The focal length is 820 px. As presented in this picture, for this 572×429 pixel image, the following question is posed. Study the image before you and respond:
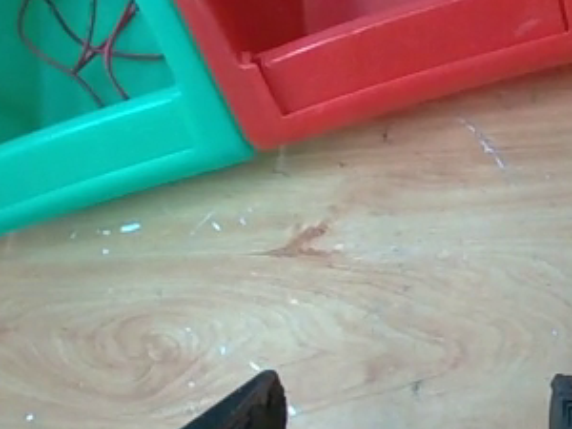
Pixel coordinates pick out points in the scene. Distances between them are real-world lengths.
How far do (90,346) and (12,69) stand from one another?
0.379ft

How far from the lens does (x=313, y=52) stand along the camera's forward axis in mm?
249

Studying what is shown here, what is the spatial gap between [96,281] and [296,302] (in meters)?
0.086

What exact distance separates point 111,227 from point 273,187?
0.230 feet

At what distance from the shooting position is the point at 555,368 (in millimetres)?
227

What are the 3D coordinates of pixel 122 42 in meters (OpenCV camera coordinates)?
(-0.062, -0.067, 0.351)

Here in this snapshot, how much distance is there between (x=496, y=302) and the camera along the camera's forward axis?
0.243 metres

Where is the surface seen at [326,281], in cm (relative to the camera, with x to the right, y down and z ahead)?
(1.4, 2.2, 27.5)

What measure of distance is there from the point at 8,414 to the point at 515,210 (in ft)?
0.670

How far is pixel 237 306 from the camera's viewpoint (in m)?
0.290

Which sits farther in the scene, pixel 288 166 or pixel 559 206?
pixel 288 166

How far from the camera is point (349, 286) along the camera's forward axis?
270mm

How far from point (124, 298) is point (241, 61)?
10.8cm

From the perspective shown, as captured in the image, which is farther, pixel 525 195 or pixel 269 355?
pixel 269 355

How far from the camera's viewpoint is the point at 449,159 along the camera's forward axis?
267mm

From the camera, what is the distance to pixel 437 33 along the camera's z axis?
23.5 cm

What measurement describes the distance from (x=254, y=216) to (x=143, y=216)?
0.048 metres

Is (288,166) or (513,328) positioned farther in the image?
(288,166)

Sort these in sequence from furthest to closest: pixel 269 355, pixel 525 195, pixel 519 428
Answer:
pixel 269 355 > pixel 525 195 > pixel 519 428

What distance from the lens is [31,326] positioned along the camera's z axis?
334 mm

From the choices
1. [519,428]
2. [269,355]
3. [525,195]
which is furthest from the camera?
[269,355]

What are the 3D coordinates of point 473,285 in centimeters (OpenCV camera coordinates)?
(5.8, 2.2, 24.8)

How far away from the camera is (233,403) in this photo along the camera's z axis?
130mm
